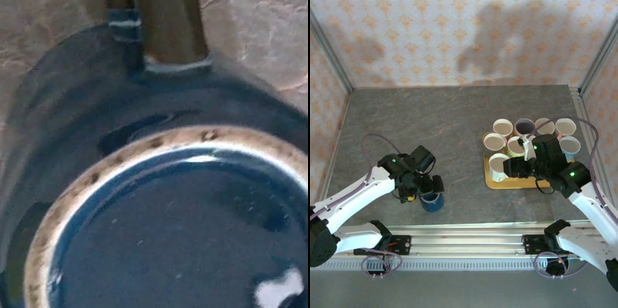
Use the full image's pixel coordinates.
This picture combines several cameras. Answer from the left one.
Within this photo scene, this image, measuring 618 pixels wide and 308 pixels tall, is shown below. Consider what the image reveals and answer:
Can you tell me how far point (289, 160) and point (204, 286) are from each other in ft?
0.109

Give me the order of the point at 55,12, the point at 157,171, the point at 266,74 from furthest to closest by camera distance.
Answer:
the point at 266,74 → the point at 55,12 → the point at 157,171

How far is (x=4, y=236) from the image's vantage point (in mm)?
97

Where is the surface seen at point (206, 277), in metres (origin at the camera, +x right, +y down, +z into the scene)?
(0.011, 0.027, 0.106)

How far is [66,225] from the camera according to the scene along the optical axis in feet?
0.301

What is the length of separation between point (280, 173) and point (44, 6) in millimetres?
100

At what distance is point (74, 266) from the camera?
9.7cm

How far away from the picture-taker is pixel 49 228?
92 mm

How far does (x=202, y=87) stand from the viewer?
0.096 metres

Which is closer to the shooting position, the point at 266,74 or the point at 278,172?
the point at 278,172

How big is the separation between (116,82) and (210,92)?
0.063ft

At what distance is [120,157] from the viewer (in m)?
0.089

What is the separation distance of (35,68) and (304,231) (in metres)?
0.099

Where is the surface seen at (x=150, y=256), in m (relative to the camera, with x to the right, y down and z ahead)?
(-0.001, 0.021, 0.099)

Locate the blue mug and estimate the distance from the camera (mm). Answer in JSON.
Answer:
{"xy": [180, 256], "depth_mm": 101}

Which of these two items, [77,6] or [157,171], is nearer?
[157,171]

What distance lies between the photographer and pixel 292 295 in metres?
0.111

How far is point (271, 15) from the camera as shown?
174 mm
